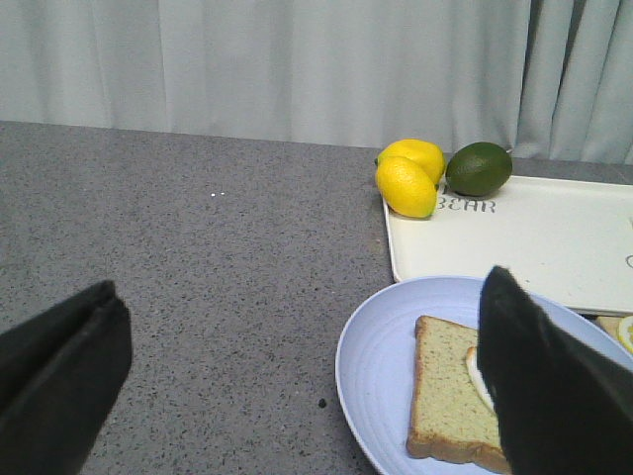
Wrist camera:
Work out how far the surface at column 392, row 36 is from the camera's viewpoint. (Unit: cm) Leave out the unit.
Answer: 67.0
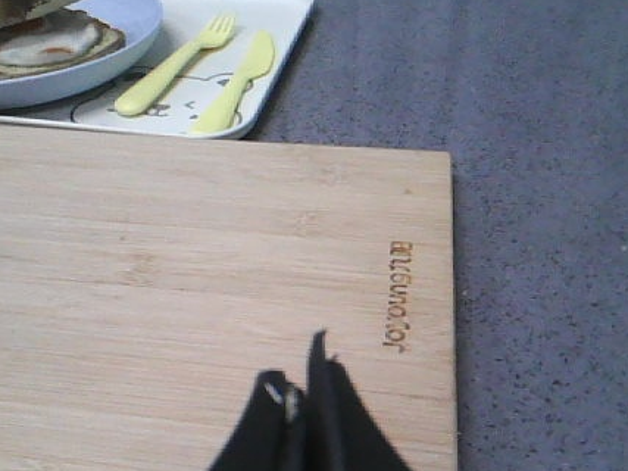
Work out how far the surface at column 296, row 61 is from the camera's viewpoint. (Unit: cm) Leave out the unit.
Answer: 55.0
